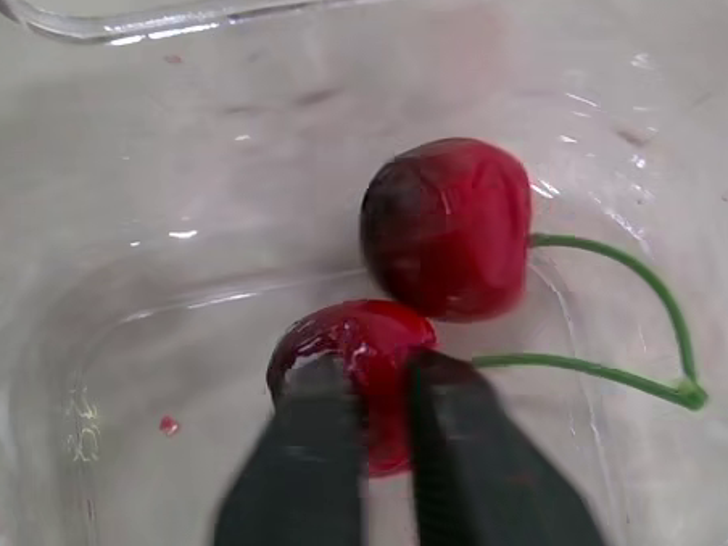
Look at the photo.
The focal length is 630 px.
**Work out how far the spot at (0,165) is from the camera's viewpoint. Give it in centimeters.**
12.2 cm or so.

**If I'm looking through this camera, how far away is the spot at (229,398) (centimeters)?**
Estimated at 11.7 cm.

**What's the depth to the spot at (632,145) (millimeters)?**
It's about 128 mm away.

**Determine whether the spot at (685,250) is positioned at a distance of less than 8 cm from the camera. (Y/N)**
N.

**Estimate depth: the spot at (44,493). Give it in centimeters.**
That's 11.0 cm.

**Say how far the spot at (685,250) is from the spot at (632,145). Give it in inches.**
Estimated: 0.9 in.

